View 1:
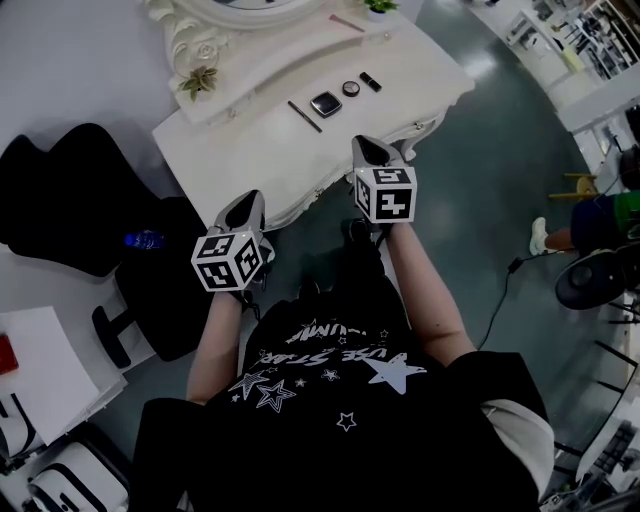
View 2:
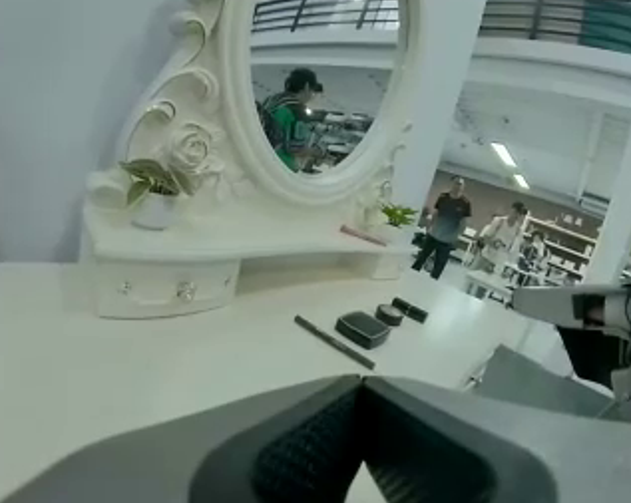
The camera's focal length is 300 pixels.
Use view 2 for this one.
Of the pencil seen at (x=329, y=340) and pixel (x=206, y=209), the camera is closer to the pencil seen at (x=329, y=340).
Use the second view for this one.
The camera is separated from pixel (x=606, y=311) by 14.8 cm.
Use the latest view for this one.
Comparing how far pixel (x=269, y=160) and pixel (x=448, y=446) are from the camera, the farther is pixel (x=269, y=160).
